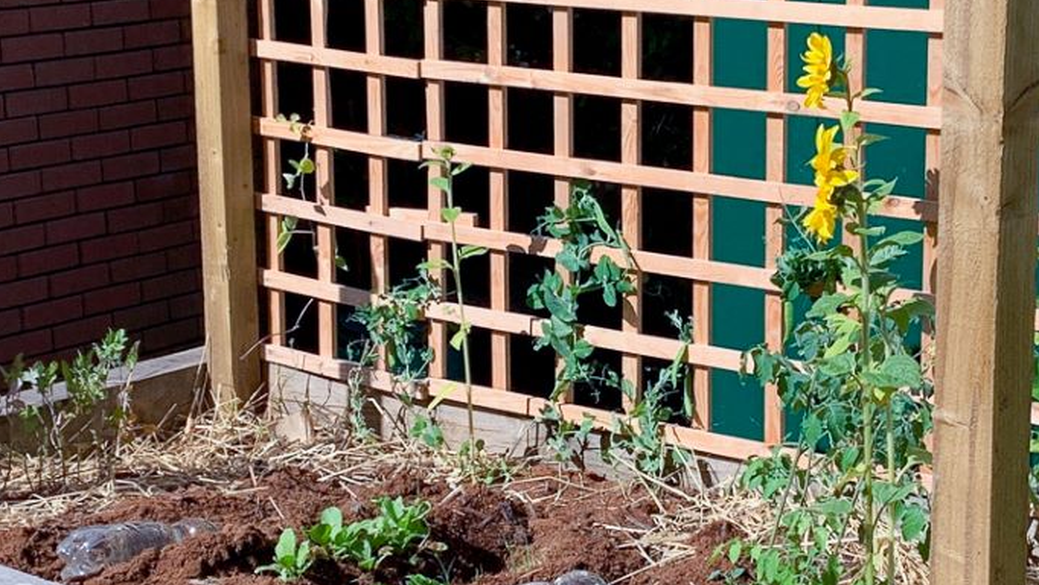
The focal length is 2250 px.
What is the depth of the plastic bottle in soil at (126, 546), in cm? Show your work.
Opposite edges: (61, 576), (216, 524)
Actual size ≈ 31.3 cm
Size in pixels = √((216 - 61)² + (576 - 524)²) = 163 px
Depth = focal length · actual size / size in pixels = 2250 · 31.3 / 163 = 432.1 cm
